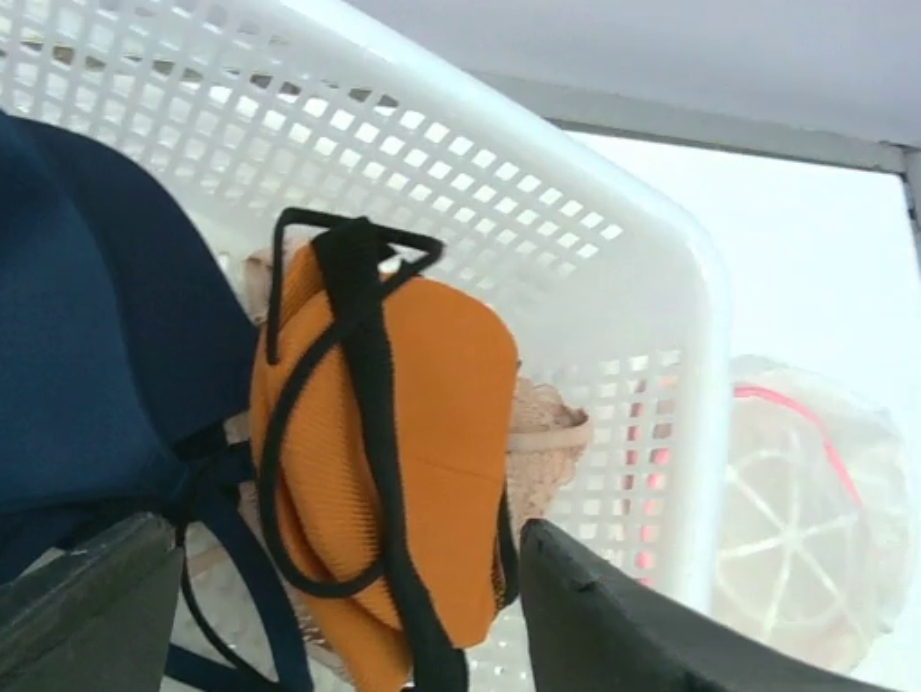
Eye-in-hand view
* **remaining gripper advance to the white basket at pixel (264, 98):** 196 millimeters
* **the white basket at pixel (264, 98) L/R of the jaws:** left
